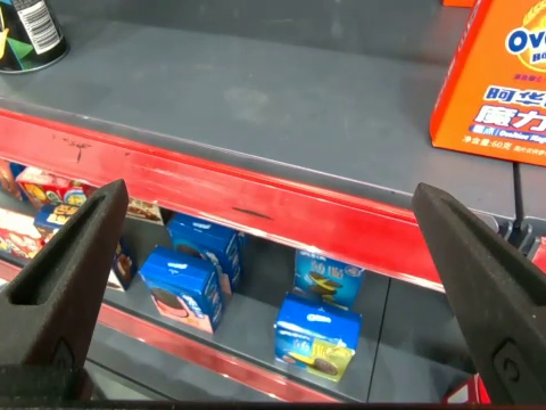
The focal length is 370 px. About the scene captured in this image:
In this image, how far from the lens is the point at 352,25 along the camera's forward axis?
339 mm

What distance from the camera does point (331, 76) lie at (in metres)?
0.283

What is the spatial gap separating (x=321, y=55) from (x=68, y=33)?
24.5 cm

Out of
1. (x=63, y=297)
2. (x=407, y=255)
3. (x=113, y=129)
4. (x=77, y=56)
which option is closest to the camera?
(x=63, y=297)

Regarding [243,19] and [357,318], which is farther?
[357,318]

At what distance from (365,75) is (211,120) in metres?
0.122

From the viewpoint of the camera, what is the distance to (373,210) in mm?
206

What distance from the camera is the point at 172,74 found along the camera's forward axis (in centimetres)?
29.1

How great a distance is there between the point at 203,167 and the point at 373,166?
10.3 cm

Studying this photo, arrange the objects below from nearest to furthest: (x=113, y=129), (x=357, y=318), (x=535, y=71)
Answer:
(x=535, y=71), (x=113, y=129), (x=357, y=318)

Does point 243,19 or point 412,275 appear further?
point 243,19

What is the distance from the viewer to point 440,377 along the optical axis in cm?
52.3

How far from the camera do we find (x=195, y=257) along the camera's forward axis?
20.26 inches

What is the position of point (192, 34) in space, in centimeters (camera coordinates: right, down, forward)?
(-7.4, -15.6, 33.4)

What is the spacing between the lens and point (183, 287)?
0.483 m

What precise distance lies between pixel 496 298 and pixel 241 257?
0.534 m

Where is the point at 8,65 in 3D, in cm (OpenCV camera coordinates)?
(-22.0, -11.6, 29.2)

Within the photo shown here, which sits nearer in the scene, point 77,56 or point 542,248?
point 542,248

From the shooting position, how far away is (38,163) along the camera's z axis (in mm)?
281

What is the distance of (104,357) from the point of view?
0.868 meters

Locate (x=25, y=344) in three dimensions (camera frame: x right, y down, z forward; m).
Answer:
(-0.044, 0.025, 0.062)

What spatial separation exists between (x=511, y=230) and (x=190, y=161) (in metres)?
0.182

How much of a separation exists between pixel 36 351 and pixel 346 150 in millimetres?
195
